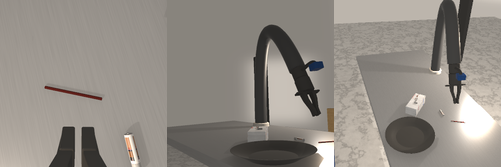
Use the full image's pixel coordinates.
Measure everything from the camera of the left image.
Tell me the end-effector-frame translation to the battery at [132, 150]. Measure in cm. No need to be exact. Format: JSON Use signs: + is left and down and forward.
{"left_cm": -6, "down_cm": 6, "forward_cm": 5}
Along the approach direction, how far must the gripper still advance to reach the driver bit at [73, 93], in cm? No need to be exact. Format: JSON
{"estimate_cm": 9}
